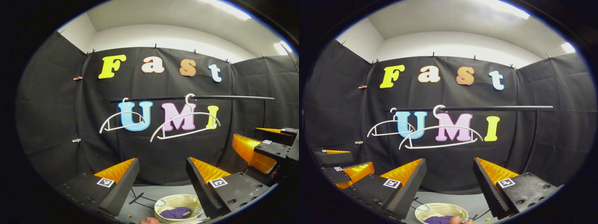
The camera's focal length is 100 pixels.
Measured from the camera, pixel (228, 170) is 76.4 cm away.
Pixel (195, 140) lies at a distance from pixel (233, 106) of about 69.5 cm.
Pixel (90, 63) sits 89.8 cm from the camera.
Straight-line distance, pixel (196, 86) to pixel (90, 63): 126.1 cm.
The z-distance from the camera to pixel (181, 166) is 90.3 cm.
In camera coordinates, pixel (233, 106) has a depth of 89.7 cm.
